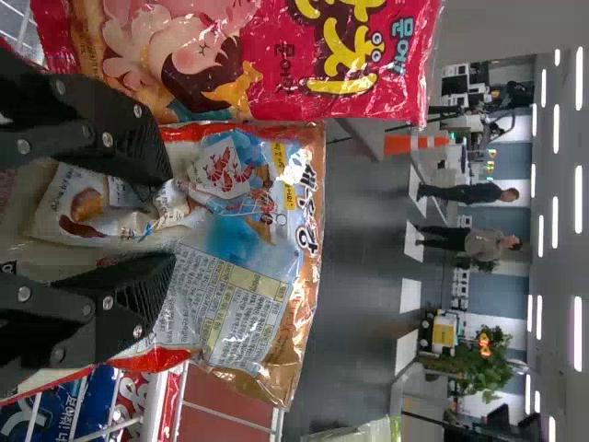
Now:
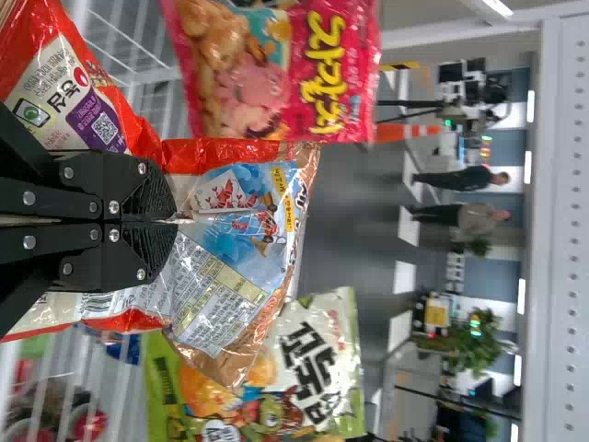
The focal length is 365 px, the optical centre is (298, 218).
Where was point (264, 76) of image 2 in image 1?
out of view
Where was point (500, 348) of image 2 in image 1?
[511, 369]
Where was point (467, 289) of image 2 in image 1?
[473, 305]
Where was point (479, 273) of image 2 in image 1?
[485, 289]
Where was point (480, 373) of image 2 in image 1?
[492, 396]
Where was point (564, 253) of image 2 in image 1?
out of view
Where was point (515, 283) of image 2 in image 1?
[523, 298]
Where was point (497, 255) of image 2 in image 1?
[504, 270]
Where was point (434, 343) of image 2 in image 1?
[442, 364]
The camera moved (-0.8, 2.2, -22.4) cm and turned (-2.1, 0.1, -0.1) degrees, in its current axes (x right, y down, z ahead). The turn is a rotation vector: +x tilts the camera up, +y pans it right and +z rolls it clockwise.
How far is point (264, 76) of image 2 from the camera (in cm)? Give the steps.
Same point in image 1: out of view, so can't triangulate
Depth ≈ 38.2 cm
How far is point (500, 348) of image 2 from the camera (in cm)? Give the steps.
Same point in image 1: (511, 369)
Lens distortion: small
Without the rotation = (511, 369) rotated by (2.1, -0.1, 0.1) degrees = (507, 354)
Parallax in x = 507 − 500 = 7 px, too small to triangulate
Depth ≈ 599.1 cm
